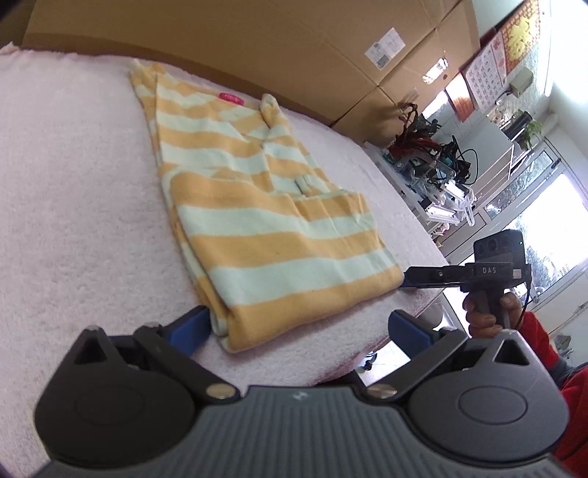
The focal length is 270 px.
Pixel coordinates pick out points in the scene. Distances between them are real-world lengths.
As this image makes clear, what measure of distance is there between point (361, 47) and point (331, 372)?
21.37 inches

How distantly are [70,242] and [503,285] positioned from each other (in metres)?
0.415

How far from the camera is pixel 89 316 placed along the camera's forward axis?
0.103 meters

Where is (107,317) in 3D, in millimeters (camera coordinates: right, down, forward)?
(-99, 37, 110)

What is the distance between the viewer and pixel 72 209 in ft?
0.412

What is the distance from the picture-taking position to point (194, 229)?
0.161 meters

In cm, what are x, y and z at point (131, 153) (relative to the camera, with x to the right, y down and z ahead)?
(-14.1, -7.6, 18.5)

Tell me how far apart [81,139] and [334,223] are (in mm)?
252

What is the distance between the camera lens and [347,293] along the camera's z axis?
8.50 inches

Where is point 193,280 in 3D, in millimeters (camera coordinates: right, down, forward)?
(-65, 21, 156)

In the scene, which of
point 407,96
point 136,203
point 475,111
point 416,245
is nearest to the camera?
point 136,203

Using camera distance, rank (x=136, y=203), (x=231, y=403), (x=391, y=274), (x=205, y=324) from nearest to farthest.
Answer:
(x=231, y=403), (x=205, y=324), (x=136, y=203), (x=391, y=274)

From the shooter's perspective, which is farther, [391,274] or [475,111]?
[475,111]

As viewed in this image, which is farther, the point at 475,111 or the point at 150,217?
the point at 475,111

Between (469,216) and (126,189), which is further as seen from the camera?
(469,216)

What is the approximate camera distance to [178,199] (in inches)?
6.61

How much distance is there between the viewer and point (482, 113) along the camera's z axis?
0.936 meters

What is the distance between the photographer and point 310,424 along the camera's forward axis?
4.7 cm

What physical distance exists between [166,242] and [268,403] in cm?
14.2

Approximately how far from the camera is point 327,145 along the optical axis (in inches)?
19.74

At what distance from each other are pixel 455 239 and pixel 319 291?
92.30 inches

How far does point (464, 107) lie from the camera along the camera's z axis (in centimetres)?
86.5

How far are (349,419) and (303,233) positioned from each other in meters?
0.181
